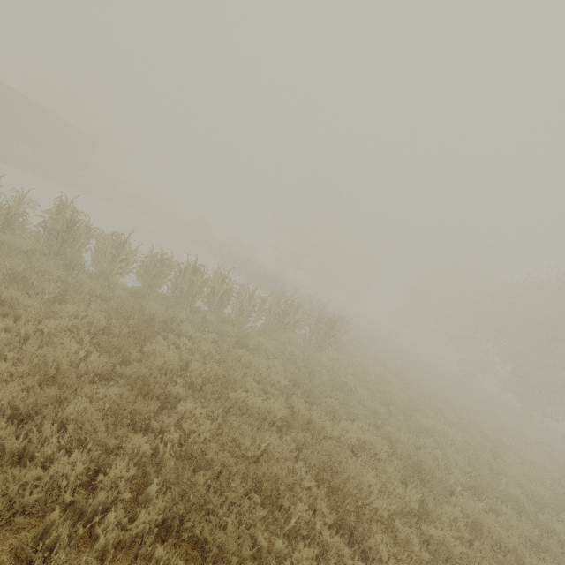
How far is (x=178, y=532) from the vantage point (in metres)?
3.04

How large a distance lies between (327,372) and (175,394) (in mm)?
6642

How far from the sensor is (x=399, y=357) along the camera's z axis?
794 inches

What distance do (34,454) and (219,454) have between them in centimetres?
196

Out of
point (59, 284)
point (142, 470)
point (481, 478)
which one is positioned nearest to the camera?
point (142, 470)

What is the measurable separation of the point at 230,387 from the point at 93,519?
10.9ft

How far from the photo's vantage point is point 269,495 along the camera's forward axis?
3.86 meters

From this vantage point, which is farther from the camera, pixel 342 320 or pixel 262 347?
pixel 342 320

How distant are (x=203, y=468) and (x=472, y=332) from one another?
30.1 meters

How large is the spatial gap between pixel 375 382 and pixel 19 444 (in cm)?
1115

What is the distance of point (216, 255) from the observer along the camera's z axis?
27.7 metres

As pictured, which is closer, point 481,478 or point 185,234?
point 481,478

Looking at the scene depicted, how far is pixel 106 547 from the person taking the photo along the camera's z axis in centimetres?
257

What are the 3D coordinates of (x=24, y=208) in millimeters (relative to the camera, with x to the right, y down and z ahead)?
(-8048, -2297, 8805)

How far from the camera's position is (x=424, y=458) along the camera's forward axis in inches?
245

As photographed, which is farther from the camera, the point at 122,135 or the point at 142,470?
the point at 122,135

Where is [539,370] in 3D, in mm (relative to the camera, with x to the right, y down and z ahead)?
(18062, 6165, 19828)

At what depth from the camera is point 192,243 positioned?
32125 mm

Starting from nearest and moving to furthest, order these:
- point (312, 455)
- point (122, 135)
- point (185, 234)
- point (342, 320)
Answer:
point (312, 455)
point (342, 320)
point (185, 234)
point (122, 135)

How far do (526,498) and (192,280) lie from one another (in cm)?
1117

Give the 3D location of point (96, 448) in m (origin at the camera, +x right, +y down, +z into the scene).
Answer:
(-2.07, 1.84, 3.14)

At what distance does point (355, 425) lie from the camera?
6.46 metres
